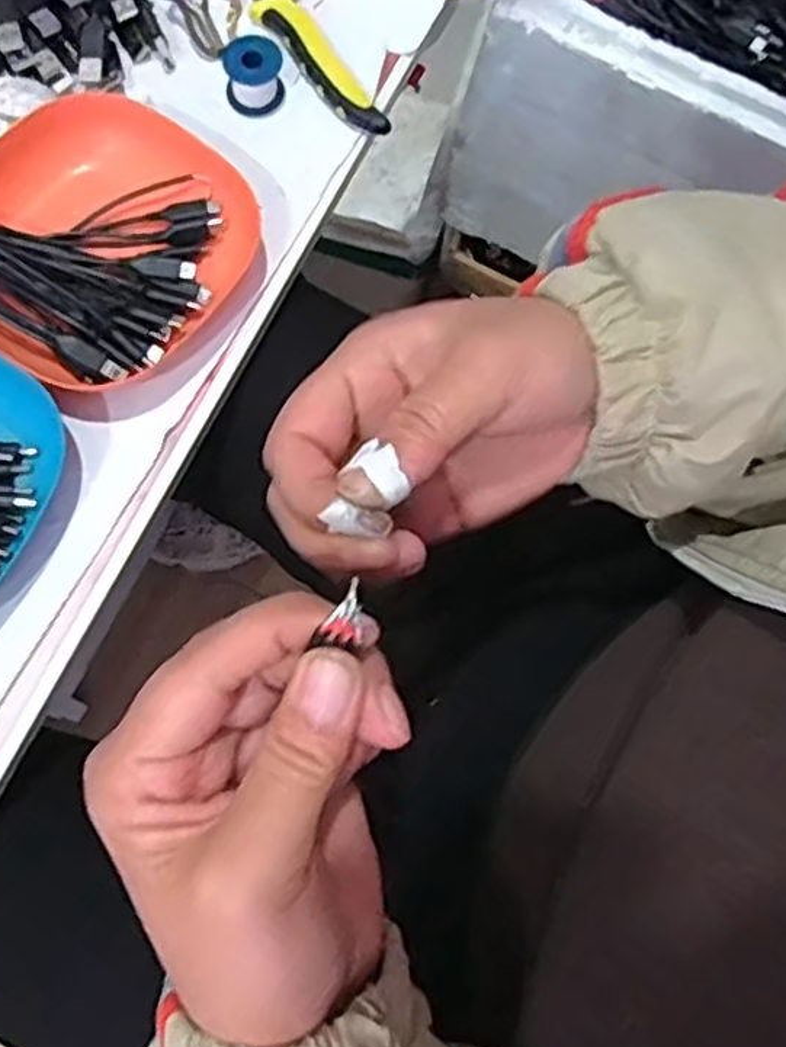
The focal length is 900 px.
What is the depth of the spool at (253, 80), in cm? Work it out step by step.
Opposite edges: (253, 33), (253, 118)
Real size ≈ 4.4 cm
Size in the image = 118 − 33 = 85 px
Distance = focal length × real size / size in the image = 900 × 4.4 / 85 = 46.6 cm
